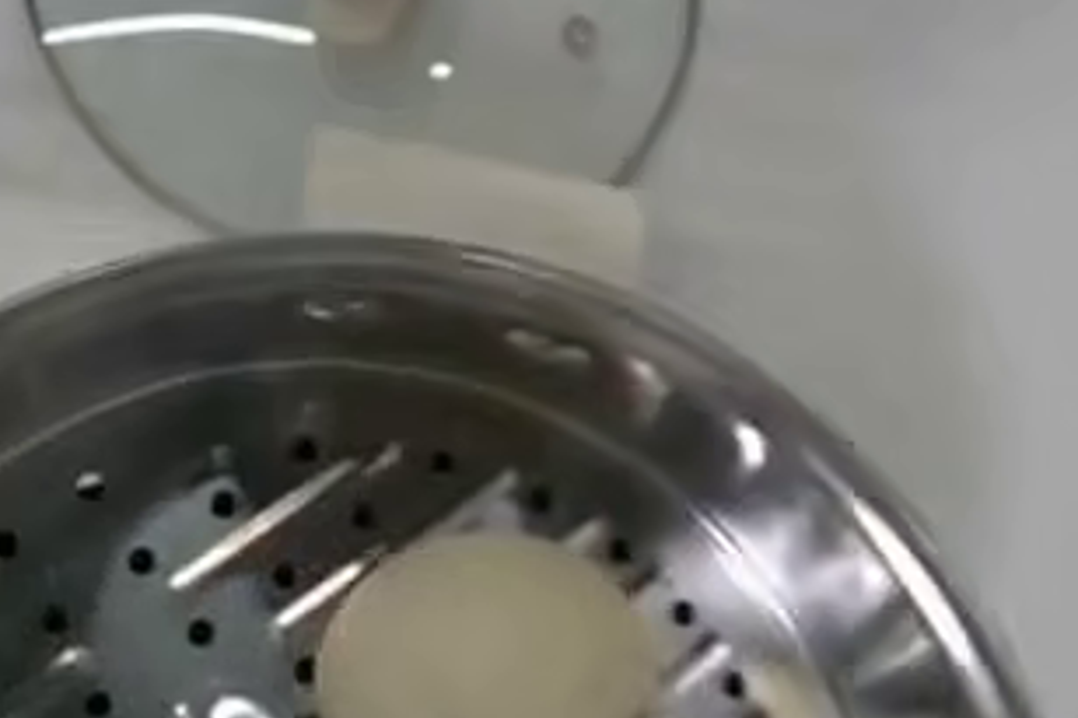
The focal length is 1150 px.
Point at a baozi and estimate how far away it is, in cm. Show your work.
Pixel: (477, 684)
Edge pixels: (316, 691), (656, 691)
Size in pixels = 656 - 316 = 340 px
Physical size ≈ 6.7 cm
Distance = focal length · physical size / size in pixels = 1150 · 6.7 / 340 = 22.7 cm
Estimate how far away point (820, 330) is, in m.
0.479
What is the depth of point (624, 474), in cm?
30.2
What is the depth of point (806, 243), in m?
0.485
